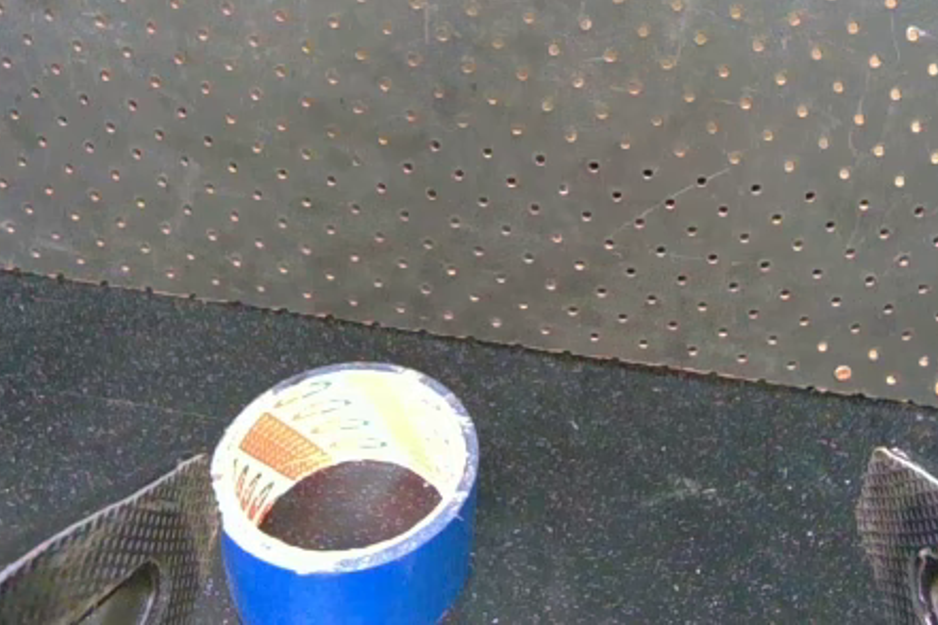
**Question:** what's the forward distance to the tape roll at x=352, y=496 from the fingertips along the gripper's axis
(Unit: cm)
**Answer:** 13.1 cm.

**Question:** Measure the sideways offset of the tape roll at x=352, y=496 from the jaws. (Unit: cm)
**Answer:** Left: 8.1 cm.

